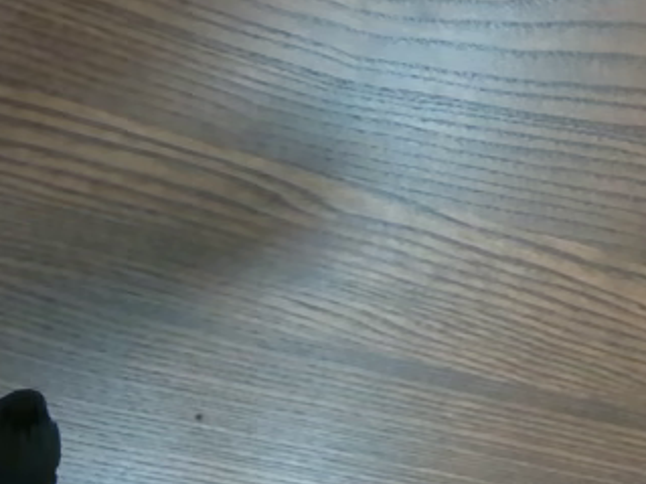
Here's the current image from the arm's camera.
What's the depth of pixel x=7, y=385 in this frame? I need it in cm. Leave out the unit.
28.6
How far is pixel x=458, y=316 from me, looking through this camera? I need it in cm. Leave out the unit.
30.1
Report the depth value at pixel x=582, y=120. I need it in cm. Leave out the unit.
28.6
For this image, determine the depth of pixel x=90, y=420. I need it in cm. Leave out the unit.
29.4
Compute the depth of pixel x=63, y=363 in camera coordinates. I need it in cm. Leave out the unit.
28.6
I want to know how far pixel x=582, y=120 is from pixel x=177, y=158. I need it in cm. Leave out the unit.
17.8
